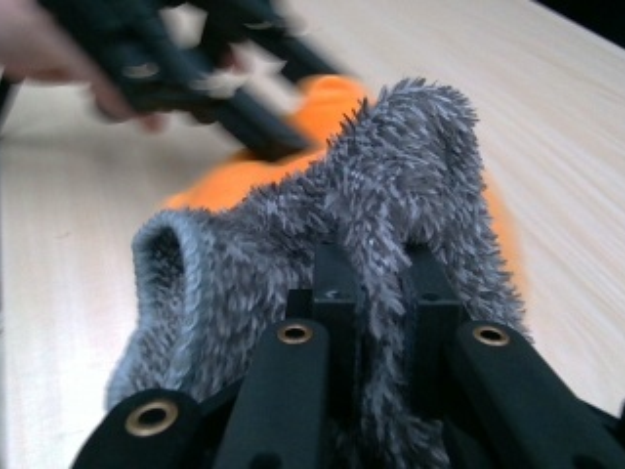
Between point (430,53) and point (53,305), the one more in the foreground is point (53,305).
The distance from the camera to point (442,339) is 7.3 centimetres.
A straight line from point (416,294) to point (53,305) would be 19.9 centimetres long.
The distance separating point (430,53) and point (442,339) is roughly 40.5 centimetres.
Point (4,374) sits 18.6 centimetres from the camera.
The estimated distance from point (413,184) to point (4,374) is 19.5 centimetres.
